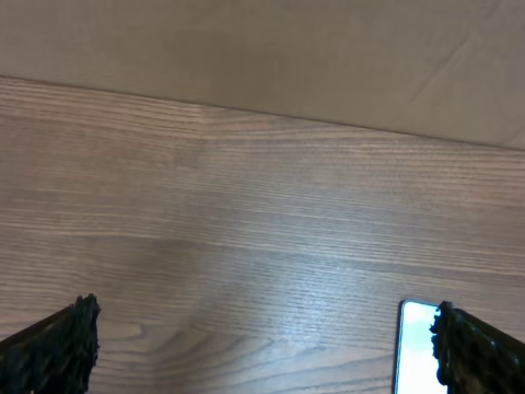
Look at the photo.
Test item: indicate whether the phone is located left or right of the gripper.
1) right
2) left
Answer:
1
How far should the fingers shift up or down, in the wrist frame, to be in line with the phone?
1) 248 mm down
2) 248 mm up
Answer:
1
how far forward along the gripper's axis is the phone relative to the finger tips
1) 319 mm
2) 93 mm
3) 50 mm
4) 172 mm
Answer:
4
